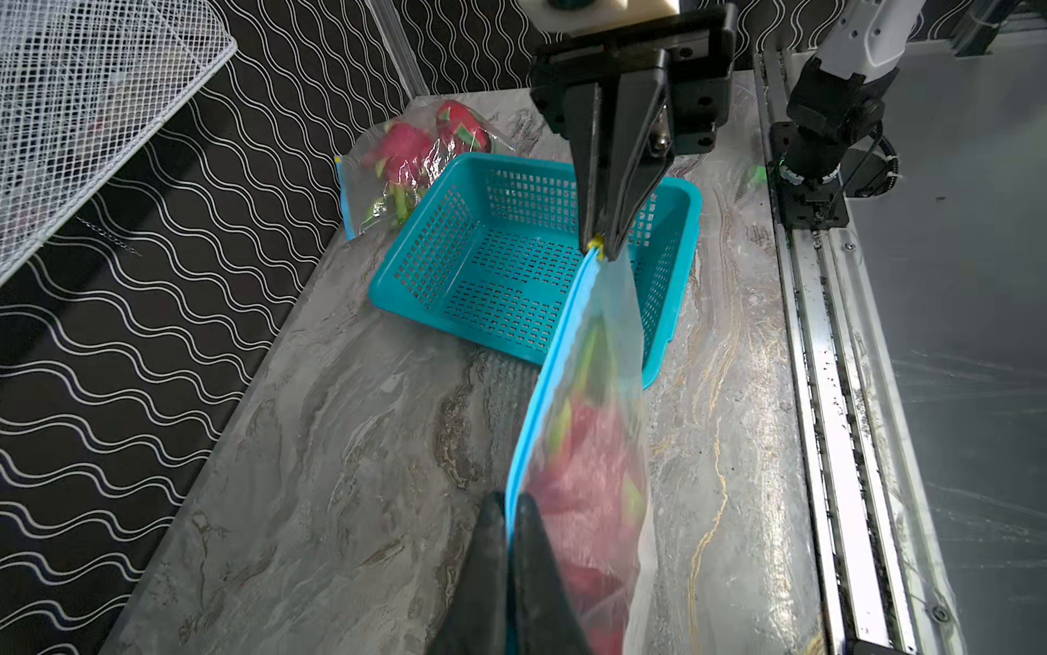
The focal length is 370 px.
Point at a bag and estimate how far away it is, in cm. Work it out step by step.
Location: (398, 158)
Edges: (341, 206), (479, 116)
Size in pixels = √((479 − 341)² + (206 − 116)²) = 165 px
True size ≈ 27.4 cm
Distance = focal length × true size ÷ size in pixels = 370 × 27.4 ÷ 165 = 61.4 cm
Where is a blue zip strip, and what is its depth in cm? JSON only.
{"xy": [550, 376], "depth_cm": 10.9}
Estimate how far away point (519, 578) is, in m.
0.07
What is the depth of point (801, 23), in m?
0.63
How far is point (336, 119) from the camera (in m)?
0.69
